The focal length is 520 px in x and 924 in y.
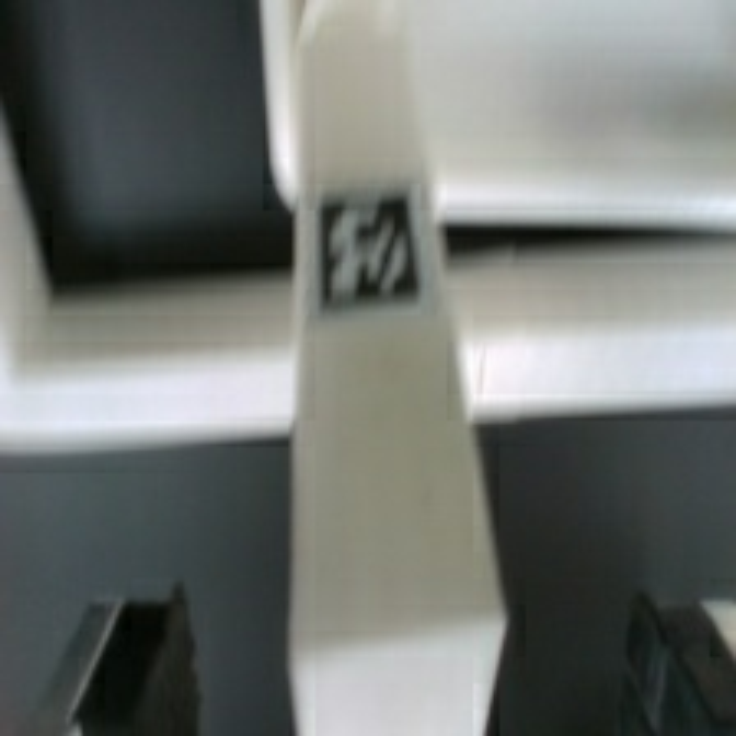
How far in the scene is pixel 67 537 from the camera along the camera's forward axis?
0.289m

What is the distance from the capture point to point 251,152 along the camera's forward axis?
8.04 inches

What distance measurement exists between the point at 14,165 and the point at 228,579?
0.156 metres

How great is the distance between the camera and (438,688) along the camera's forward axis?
8.1 cm

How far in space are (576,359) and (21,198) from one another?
0.225m

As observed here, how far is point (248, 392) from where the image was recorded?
0.206m

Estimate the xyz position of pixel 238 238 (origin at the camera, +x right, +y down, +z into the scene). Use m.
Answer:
(-0.057, -0.029, 0.218)

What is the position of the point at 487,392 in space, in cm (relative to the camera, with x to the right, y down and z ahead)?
(4.5, 0.7, 20.1)

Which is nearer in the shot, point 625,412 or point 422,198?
point 422,198

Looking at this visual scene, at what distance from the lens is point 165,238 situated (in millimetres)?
220

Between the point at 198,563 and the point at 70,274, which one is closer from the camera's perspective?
the point at 70,274

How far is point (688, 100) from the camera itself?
7.35 inches

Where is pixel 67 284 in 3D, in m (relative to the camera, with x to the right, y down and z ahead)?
(-0.135, -0.019, 0.230)

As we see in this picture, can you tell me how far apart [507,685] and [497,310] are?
176 mm

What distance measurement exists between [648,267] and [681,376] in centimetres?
2.6

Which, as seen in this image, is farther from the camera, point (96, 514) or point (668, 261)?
point (96, 514)

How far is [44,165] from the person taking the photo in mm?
210

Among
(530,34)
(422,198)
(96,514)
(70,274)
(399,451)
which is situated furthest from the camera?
(96,514)

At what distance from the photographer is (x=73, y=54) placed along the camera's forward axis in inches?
7.60

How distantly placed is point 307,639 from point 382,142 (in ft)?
0.244

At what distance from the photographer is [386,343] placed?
0.100 m

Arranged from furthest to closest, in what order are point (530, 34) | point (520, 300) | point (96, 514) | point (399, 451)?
point (96, 514)
point (520, 300)
point (530, 34)
point (399, 451)

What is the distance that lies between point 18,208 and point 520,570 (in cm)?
25.7
